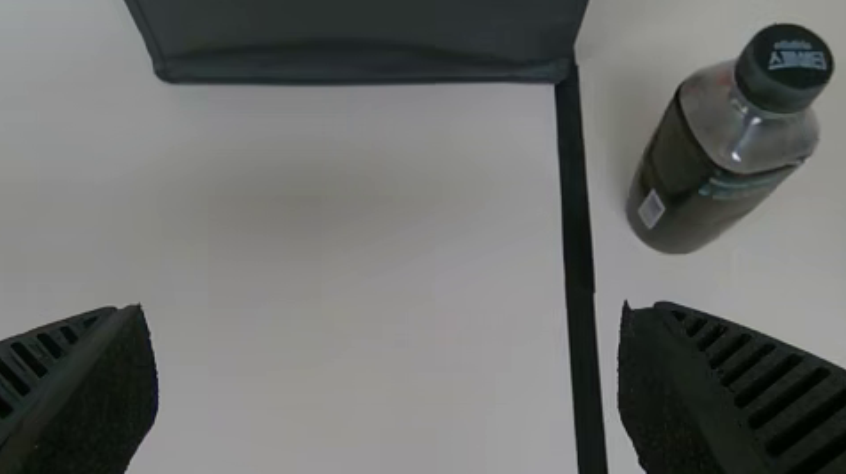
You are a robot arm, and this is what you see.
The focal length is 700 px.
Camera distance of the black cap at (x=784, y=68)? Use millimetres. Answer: 314 mm
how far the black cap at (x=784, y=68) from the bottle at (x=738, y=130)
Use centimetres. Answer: 3.7 cm
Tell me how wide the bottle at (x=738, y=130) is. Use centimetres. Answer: 7.2 cm
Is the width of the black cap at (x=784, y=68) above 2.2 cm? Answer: Yes
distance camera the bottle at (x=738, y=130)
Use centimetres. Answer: 34.1 cm
